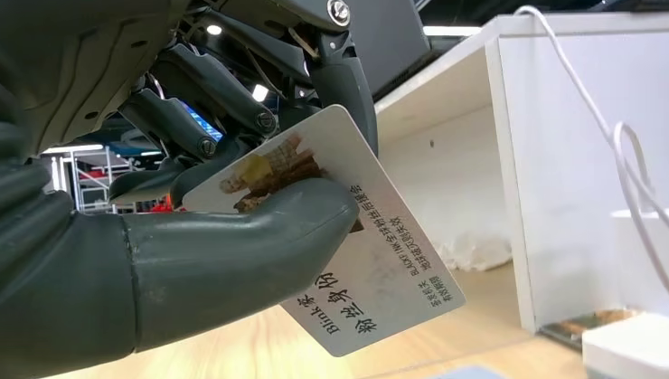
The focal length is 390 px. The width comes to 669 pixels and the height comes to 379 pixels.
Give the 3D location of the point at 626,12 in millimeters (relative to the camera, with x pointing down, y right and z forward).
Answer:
(-146, 240, 326)

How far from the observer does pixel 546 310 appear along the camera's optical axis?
0.298 m

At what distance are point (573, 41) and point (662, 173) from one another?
0.136 m

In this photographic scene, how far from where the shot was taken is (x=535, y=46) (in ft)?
1.001

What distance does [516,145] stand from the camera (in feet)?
0.976

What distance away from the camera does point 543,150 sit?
30.3 cm

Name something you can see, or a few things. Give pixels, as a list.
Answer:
- white ID card (361, 250)

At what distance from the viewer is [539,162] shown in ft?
0.992

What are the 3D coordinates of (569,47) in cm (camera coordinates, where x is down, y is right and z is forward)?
(-11.3, 18.6, 31.3)

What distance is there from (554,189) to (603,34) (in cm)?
13.6

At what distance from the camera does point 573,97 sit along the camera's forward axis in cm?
31.2

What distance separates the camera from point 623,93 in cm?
32.5

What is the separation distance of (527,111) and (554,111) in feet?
0.082

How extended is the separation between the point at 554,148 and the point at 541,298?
11.5 cm

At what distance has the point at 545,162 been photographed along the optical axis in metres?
0.304
